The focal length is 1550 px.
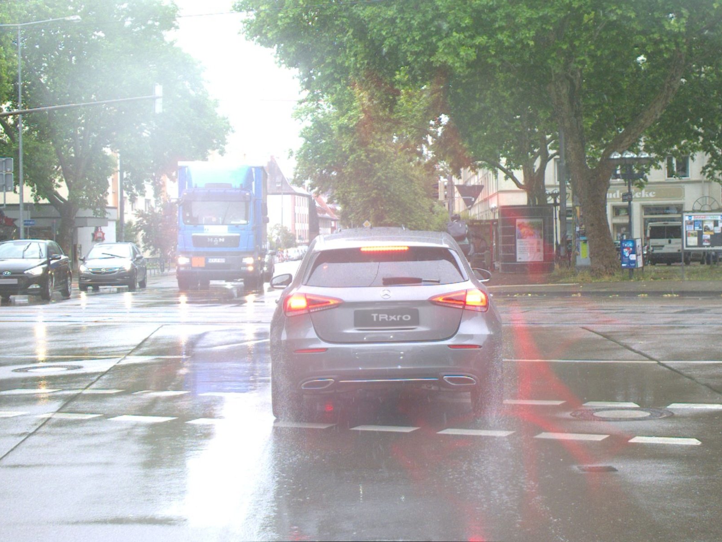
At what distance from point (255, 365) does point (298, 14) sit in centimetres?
3504

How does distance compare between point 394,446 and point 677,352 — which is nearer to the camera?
point 394,446

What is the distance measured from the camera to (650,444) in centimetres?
1050

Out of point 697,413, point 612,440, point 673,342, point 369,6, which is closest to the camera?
point 612,440

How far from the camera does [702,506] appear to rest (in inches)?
327

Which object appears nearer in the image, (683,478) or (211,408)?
(683,478)

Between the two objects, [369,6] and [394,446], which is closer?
[394,446]

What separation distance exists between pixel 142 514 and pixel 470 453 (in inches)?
139

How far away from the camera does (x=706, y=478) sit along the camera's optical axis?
9.12 m

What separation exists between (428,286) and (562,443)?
1.45 meters

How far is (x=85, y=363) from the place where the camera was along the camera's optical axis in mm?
17622

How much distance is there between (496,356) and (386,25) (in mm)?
33458

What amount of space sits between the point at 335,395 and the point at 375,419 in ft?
1.11

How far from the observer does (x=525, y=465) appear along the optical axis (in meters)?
10.8

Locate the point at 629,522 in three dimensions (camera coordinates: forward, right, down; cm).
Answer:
(779, 135, 126)

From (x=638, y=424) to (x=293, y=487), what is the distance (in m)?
2.70

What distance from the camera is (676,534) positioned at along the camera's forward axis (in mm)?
7633

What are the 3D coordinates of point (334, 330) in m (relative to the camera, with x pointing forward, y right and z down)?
(11.10, -0.19, 0.43)

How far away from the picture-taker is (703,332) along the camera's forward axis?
784 inches

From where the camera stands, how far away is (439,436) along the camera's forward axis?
11022mm

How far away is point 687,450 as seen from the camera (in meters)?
10.2

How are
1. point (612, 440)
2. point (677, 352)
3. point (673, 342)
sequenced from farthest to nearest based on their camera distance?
point (673, 342), point (677, 352), point (612, 440)

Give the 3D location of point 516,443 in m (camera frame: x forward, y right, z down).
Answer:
(11.02, 1.10, 1.22)
